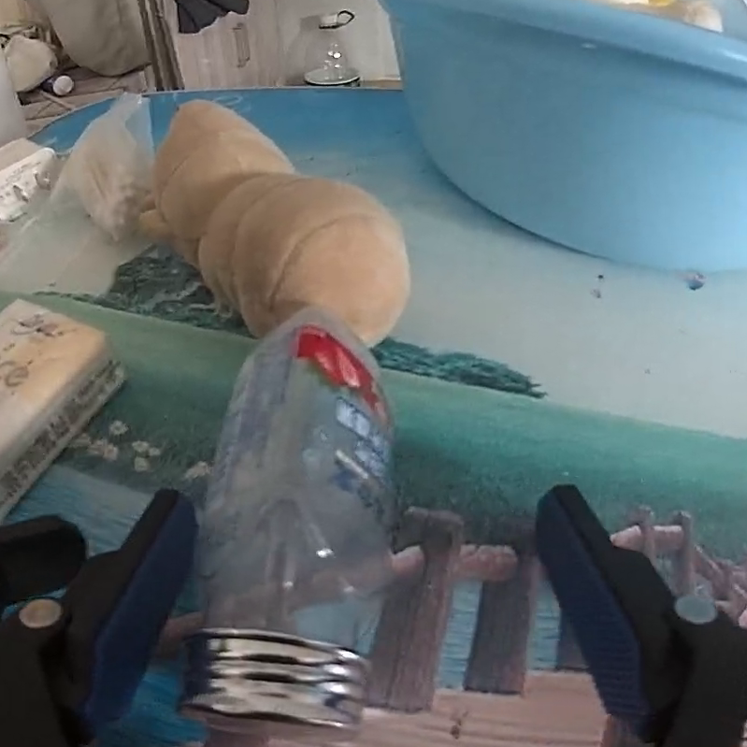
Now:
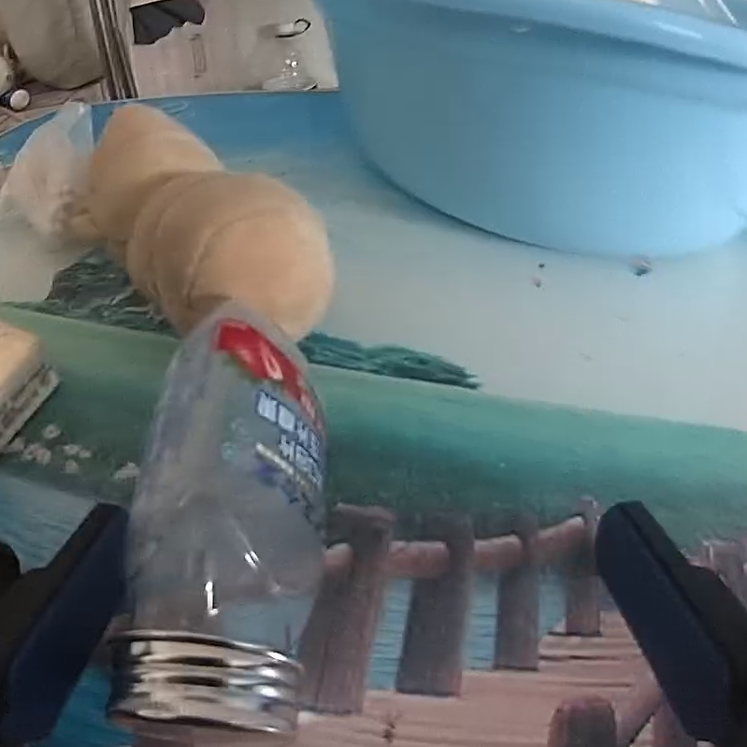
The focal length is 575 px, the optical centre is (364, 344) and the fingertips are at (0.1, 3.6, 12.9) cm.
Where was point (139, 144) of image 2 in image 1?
[211, 143]
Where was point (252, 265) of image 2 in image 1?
[336, 272]
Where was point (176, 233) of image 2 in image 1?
[258, 236]
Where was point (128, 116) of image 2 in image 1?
[198, 113]
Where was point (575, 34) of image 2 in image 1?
[641, 56]
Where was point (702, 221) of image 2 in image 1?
out of view
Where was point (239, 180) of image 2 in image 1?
[319, 186]
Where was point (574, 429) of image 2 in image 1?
[633, 440]
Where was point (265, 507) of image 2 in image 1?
[343, 511]
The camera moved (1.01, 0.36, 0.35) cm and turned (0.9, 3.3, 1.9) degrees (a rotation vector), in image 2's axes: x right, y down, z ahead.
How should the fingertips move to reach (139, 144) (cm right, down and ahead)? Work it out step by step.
In image 1: (211, 143)
Lens distortion: too large to triangulate
Depth by eye ≈ 15.6 cm
Right of the camera ≈ -6.7 cm
Down from the camera ≈ -6.0 cm
From the fingertips = (right, down, depth) − fingertips = (-6.7, -6.0, 15.6) − (0.1, 3.6, 12.9) = (-6.8, -9.6, 2.7) cm
Between the fingers? no
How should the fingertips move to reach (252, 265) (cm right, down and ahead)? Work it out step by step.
In image 1: (336, 272)
Lens distortion: small
With the camera's turn undone = (336, 272) rotated by (-0.9, -3.3, -1.9) degrees = (301, 282)
Disparity in x = 301 − 252 = 49 px
Pixels from centre = 301 − 364 = -63 px
Depth = (focal length × move right − pixels from centre × move ahead) / disparity = (575 × 1.01 − (-63) × 0.35) / 49 = (580.75 − (-22.05)) / 49 = 602.8 / 49 = 12.3 cm
Right of the camera = (x − centre x) × depth / focal length = (252 − 364) × 12.3 / 575 = -2.4 cm
Down from the camera = (y − centre y) × depth / focal length = (265 − 344) × 12.3 / 575 = -1.7 cm
From the fingertips = (right, down, depth) − fingertips = (-2.4, -1.7, 12.3) − (0.1, 3.6, 12.9) = (-2.5, -5.3, -0.6) cm
Between the fingers? no
